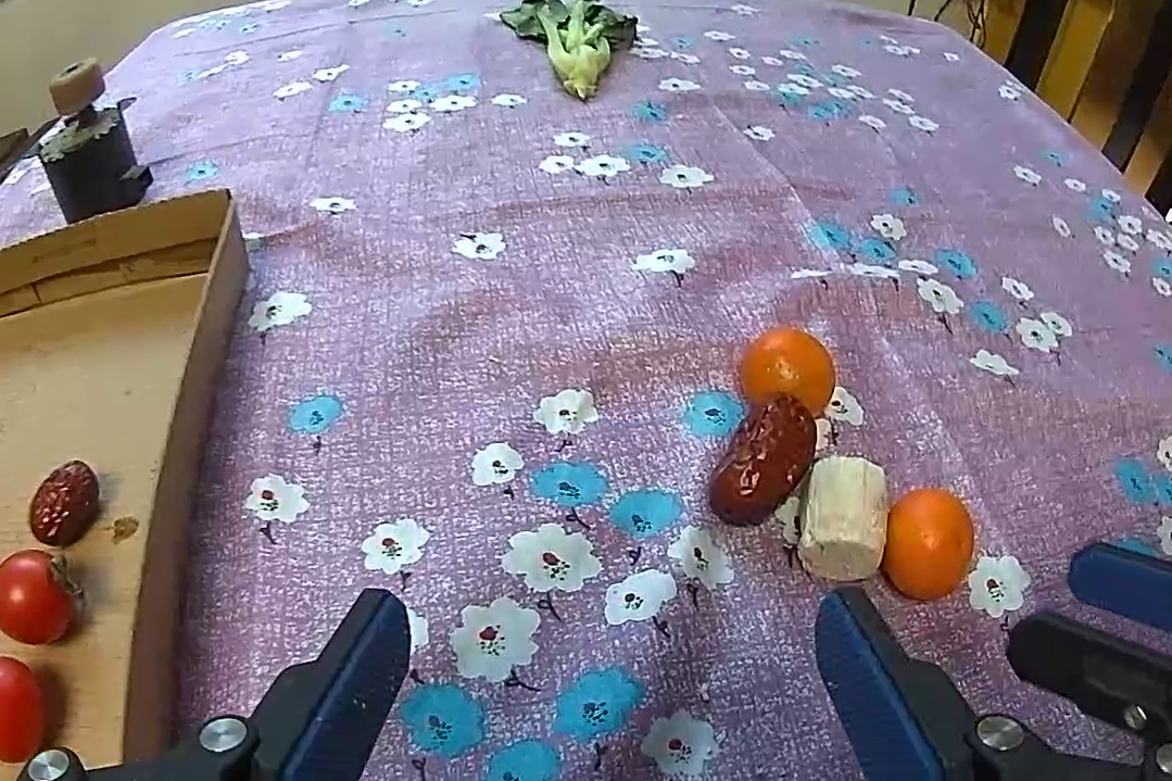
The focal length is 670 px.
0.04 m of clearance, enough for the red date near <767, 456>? Yes
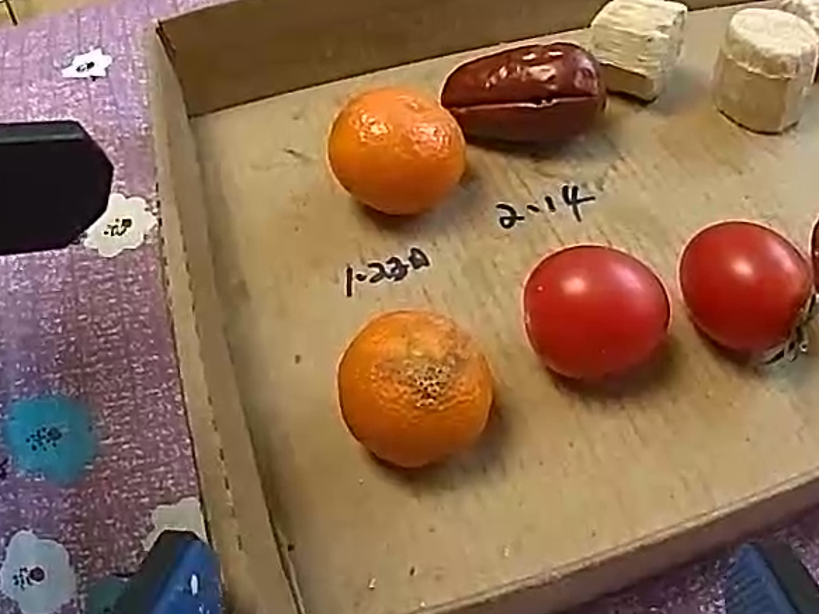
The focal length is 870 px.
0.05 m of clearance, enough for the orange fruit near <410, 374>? Yes
